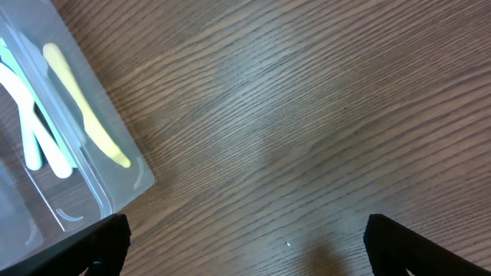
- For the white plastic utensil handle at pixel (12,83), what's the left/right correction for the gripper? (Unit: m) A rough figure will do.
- Left 0.29 meters
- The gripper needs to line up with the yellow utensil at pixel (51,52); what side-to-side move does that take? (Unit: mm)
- Left 232 millimeters
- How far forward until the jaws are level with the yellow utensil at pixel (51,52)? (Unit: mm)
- Approximately 239 millimeters
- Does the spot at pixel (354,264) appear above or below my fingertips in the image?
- Below
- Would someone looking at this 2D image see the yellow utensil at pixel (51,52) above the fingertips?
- Yes
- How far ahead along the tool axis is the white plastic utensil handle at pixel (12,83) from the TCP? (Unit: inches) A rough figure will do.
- Approximately 9 inches
